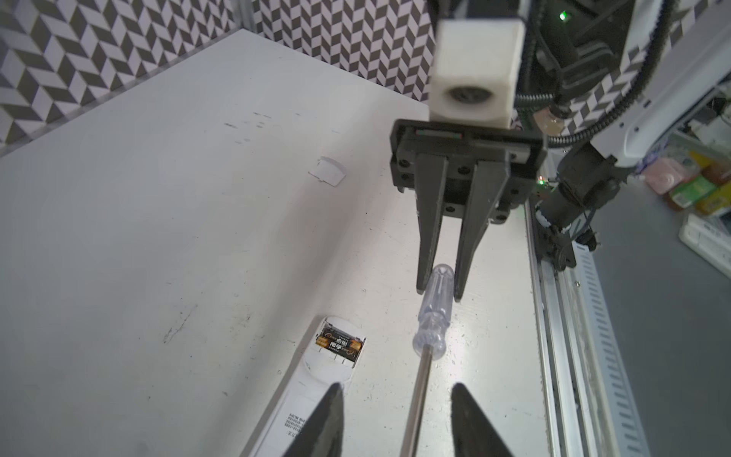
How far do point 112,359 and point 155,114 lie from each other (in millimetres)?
360

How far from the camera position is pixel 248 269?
30.6 centimetres

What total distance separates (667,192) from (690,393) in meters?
0.50

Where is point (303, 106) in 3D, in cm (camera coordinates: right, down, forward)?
(-17.2, -26.1, 50.2)

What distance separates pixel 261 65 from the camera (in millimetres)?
546

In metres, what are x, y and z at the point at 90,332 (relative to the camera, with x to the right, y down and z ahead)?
(-0.283, 0.073, 0.240)

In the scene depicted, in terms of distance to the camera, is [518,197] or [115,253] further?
[115,253]

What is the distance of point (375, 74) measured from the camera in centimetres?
66.1

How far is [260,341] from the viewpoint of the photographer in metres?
0.27

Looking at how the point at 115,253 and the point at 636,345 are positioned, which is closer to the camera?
the point at 115,253

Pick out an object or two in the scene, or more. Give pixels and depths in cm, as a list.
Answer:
- table [158,198]: 32.9 cm
- battery cover [327,170]: 42.2 cm

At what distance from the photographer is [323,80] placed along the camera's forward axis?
22.42 inches

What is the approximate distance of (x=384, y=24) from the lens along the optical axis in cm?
58.6

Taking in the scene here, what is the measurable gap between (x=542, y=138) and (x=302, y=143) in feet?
1.28

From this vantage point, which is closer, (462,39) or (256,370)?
(462,39)

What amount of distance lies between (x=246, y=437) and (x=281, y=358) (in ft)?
0.21

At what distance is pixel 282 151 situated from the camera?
1.385 feet

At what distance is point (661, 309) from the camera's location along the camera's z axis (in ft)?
1.42
